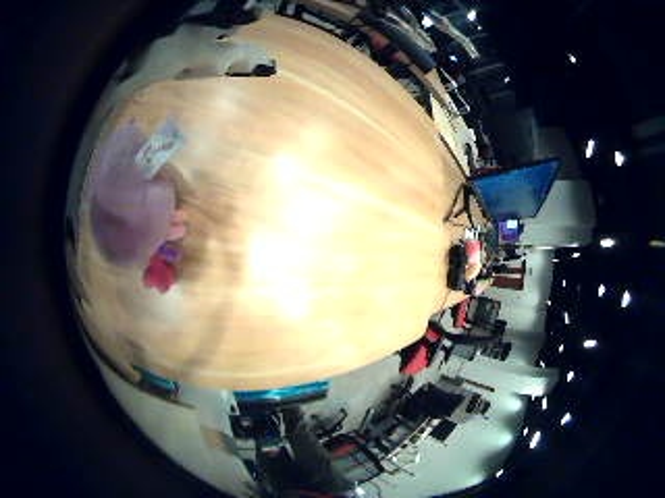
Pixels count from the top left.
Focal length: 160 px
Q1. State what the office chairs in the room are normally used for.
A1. Sitting on

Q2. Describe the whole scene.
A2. A wide, sideways fisheye view shows a light wooden tabletop with a bright glare in the middle and a blurry purple shape beside a small red object. Around the table are screens, black and red chairs and other desks in a large room. Small bright lights dot the dark area on the right.

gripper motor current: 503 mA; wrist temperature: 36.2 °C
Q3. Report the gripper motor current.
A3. The gripper motor current is 503 mA.

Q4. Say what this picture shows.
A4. A fisheye view, turned on its side, of a light wooden tabletop with a blurry purple shape and a small red object on it, in a room with screens and chairs.

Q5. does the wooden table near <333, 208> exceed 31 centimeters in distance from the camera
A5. no

